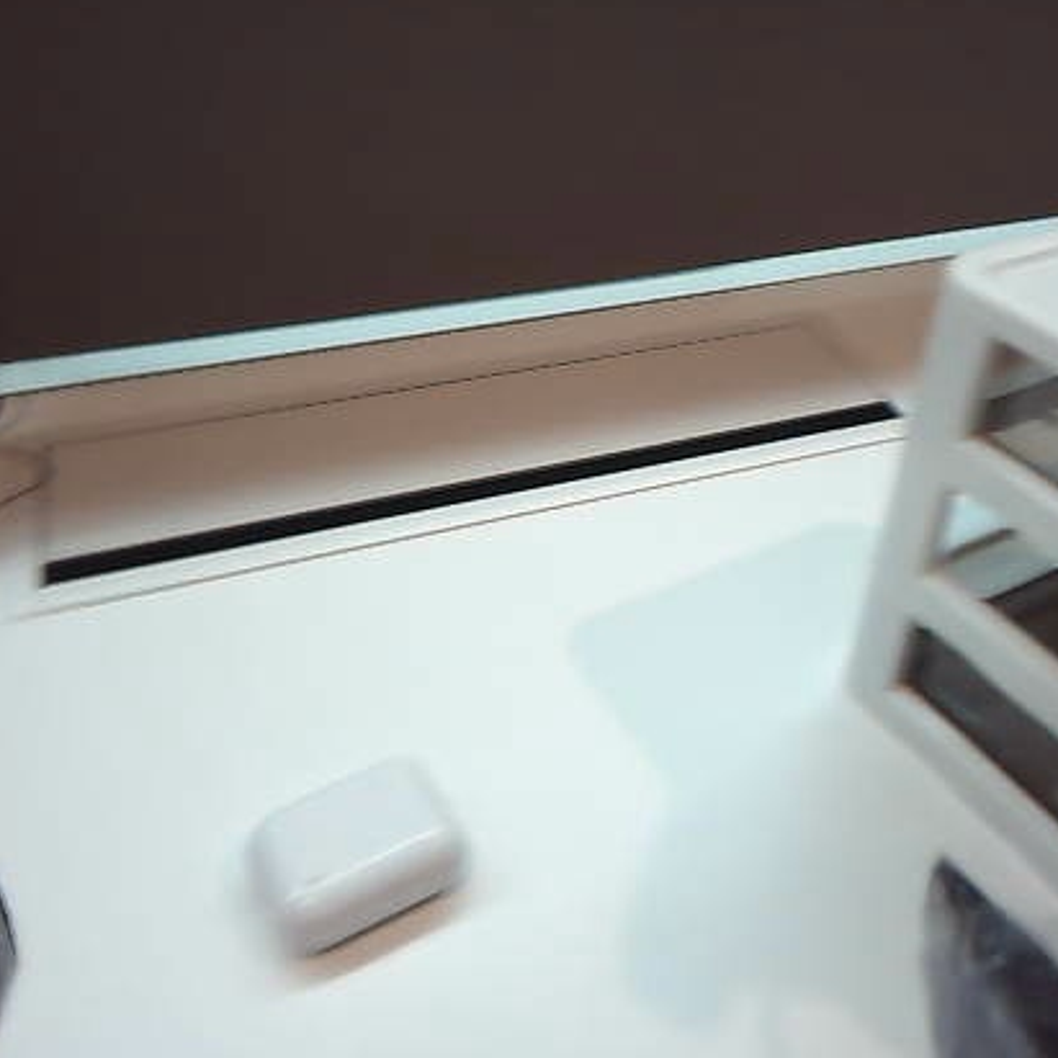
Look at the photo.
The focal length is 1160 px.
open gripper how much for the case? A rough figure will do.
It's about 4 cm across.

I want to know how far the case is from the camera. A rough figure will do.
The case sits about 32 cm away.

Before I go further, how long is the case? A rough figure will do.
Maybe 6 cm.

